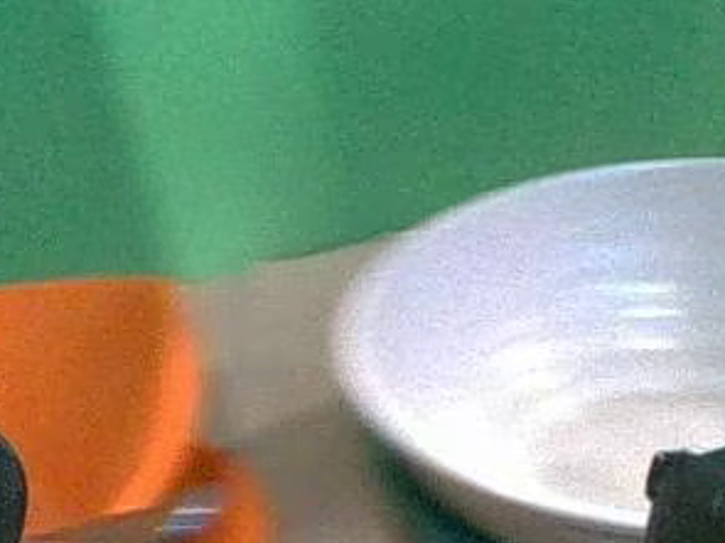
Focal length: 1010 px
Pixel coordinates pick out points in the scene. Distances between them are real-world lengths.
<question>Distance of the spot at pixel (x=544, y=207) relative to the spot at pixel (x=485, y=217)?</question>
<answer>1.8 cm.</answer>
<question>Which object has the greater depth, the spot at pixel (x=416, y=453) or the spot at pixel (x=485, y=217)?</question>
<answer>The spot at pixel (x=485, y=217).</answer>
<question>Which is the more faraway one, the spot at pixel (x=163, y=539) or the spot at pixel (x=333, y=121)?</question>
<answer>The spot at pixel (x=333, y=121).</answer>
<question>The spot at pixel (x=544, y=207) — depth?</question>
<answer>29.6 cm.</answer>
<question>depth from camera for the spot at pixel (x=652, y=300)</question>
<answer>28.9 cm.</answer>
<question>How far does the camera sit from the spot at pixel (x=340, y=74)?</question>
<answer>40.3 cm.</answer>
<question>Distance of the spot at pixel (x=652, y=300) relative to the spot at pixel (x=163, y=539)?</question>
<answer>15.9 cm.</answer>
